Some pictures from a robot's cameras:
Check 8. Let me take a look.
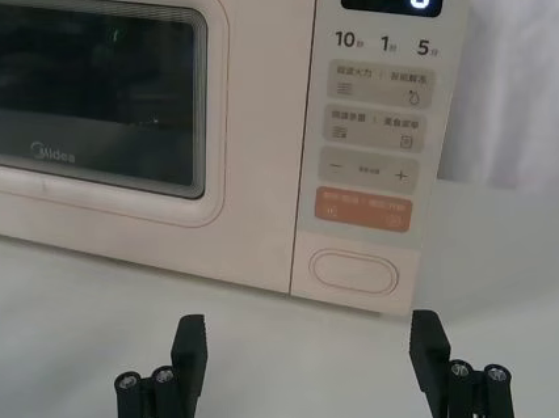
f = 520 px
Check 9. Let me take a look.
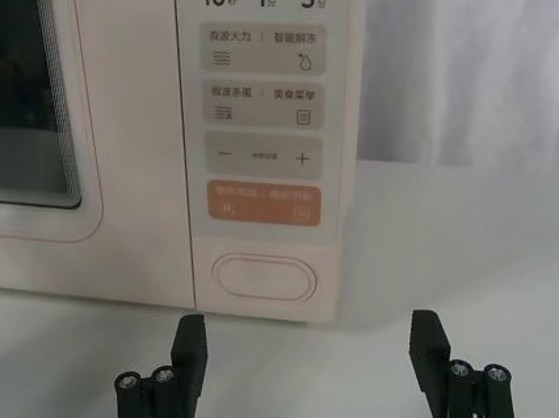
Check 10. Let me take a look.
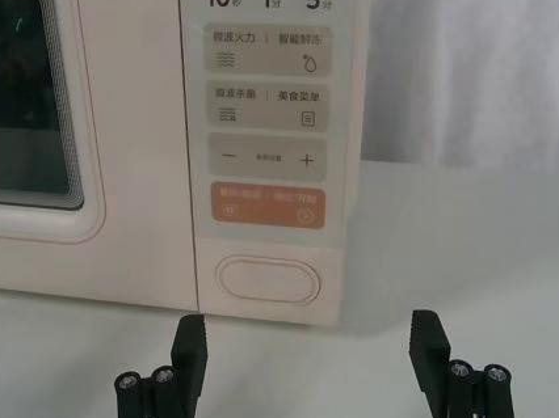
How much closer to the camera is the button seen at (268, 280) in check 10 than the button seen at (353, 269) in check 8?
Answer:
54 mm
